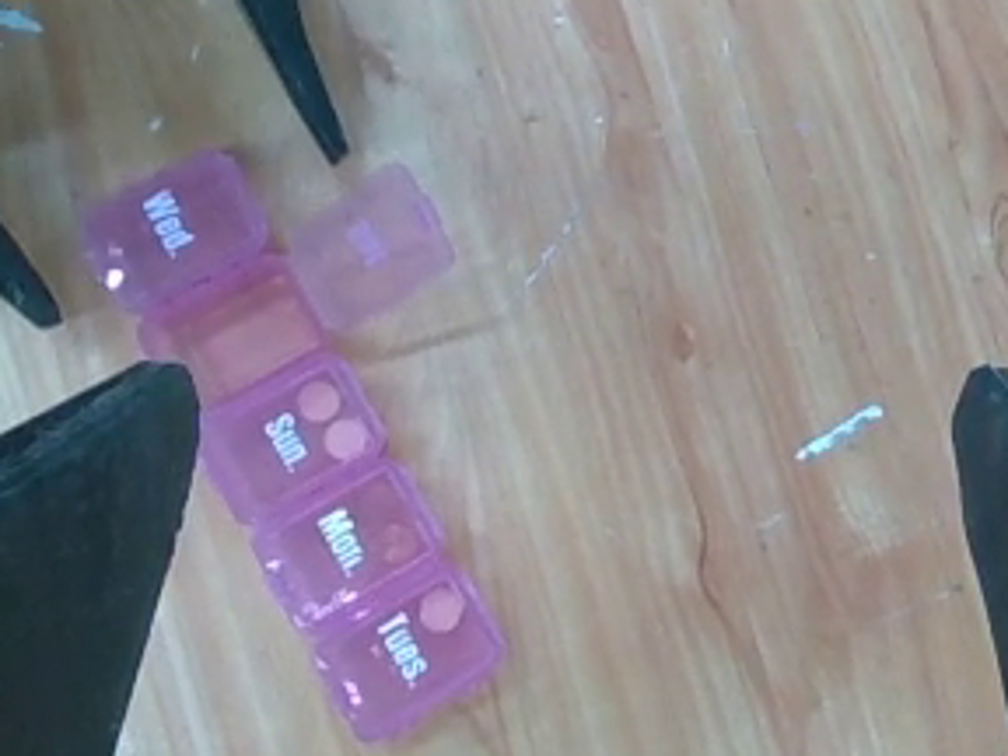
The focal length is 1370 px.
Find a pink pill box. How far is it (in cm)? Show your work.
Pixel: (425, 652)
Opposite edges: (335, 699), (487, 613)
Apparent size = sqrt((487 - 335)**2 + (699 - 613)**2) = 175 px
Actual size ~ 3.9 cm
Depth = focal length * actual size / apparent size = 1370 * 3.9 / 175 = 30.5 cm
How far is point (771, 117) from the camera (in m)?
0.372
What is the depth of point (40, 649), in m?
0.113
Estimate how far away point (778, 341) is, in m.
0.361
